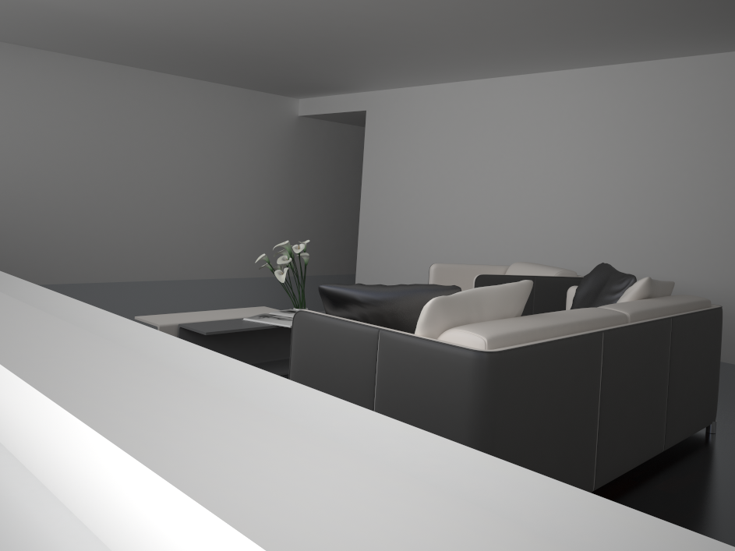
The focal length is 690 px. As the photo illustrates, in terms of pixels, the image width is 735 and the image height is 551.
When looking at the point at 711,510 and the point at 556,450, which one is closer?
the point at 556,450

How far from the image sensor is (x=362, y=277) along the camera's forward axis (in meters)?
8.61

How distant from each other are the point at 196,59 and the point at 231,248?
272 centimetres

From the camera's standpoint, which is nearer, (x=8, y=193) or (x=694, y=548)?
(x=694, y=548)

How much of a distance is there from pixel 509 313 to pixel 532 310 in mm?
2362

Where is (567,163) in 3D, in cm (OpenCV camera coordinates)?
(192, -107, 647)

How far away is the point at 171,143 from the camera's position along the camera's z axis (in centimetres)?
826

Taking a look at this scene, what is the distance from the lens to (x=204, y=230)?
8.72 meters

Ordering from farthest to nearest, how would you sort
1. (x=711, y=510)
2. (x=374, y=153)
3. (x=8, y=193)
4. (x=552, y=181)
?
(x=374, y=153) → (x=8, y=193) → (x=552, y=181) → (x=711, y=510)

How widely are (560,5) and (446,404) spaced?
3.33 m

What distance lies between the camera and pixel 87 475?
444 millimetres

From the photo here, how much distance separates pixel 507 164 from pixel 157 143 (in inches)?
163

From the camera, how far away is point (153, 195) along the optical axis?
322 inches

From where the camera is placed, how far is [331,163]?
10.0 meters

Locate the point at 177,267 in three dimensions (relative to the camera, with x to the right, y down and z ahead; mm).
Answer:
(-2343, -104, 8536)

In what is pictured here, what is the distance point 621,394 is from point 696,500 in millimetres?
496

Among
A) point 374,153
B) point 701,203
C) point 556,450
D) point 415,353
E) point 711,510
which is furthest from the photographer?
point 374,153

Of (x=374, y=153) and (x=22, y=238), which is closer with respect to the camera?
(x=22, y=238)

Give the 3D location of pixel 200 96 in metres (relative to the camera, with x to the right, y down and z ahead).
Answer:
(-2.09, -2.24, 8.43)

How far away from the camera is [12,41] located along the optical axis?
6796mm

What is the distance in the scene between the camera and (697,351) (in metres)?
3.38

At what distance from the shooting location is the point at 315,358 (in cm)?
261

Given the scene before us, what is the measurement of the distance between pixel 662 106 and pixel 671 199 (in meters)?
0.82
